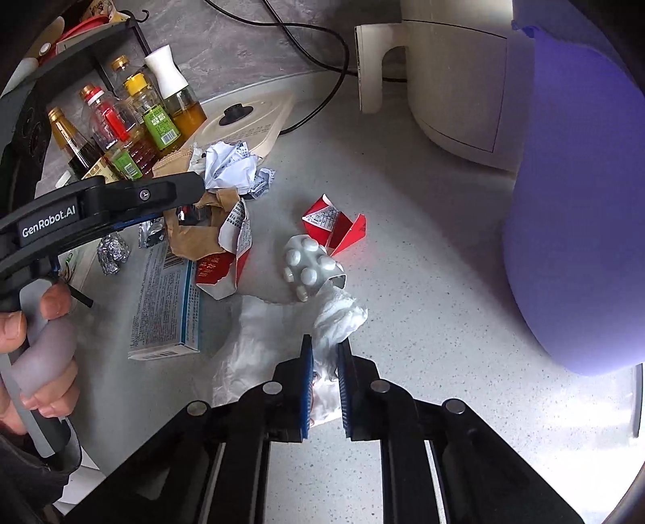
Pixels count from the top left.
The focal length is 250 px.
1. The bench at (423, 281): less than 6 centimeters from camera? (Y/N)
N
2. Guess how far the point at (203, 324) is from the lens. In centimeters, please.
16.4 centimeters
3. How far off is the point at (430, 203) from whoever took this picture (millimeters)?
177 millimeters
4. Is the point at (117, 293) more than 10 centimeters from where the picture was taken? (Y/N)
Y
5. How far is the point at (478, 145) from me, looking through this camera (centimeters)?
16.2 centimeters
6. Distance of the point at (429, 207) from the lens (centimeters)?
17.5 centimeters
